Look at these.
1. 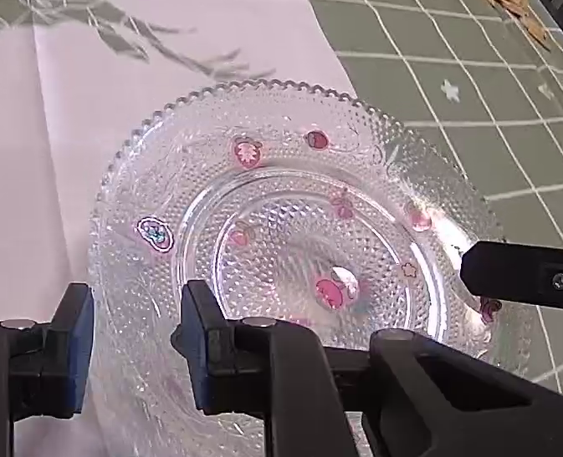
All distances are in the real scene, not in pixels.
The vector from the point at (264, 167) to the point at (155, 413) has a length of 9.1cm.
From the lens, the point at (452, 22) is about 39.8cm away.
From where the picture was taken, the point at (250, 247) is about 19.0cm away.
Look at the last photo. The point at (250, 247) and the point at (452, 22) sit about 28.3cm from each other.
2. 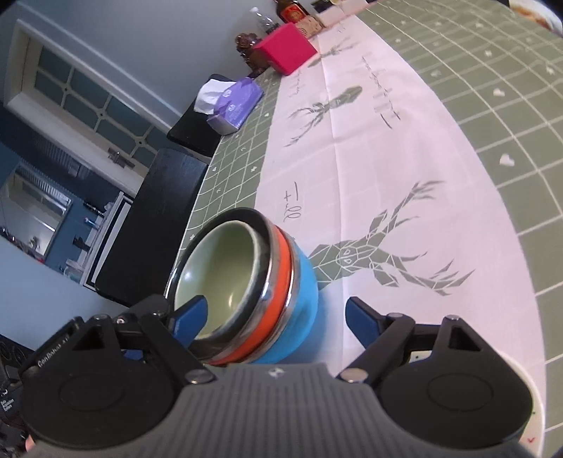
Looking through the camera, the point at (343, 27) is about 60.2cm away.
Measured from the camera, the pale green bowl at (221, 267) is 20.2cm away.
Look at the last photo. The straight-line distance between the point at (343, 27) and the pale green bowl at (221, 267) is 81.8cm.
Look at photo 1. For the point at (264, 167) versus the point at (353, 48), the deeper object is the point at (353, 48).
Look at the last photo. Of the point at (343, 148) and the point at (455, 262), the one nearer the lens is the point at (455, 262).
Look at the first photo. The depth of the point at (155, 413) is 14.4cm.
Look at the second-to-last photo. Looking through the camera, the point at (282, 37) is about 31.2cm away.
